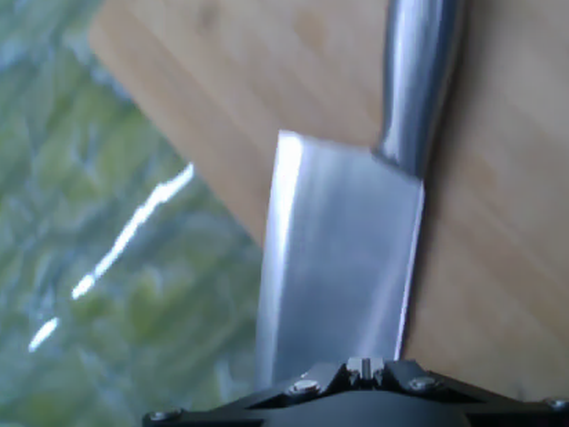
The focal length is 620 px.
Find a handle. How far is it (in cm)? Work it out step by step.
Location: (424, 11)
Opposite edges: (384, 61), (452, 67)
Span in the image = √((452 − 384)² + (67 − 61)²) = 68 px
Real span ≈ 2.8 cm
Depth = focal length × real span ÷ span in the image = 620 × 2.8 ÷ 68 = 25.5 cm
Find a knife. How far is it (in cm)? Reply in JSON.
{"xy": [345, 209], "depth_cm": 29.1}
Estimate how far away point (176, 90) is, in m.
0.341
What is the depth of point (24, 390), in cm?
42.9
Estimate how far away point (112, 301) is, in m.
0.390
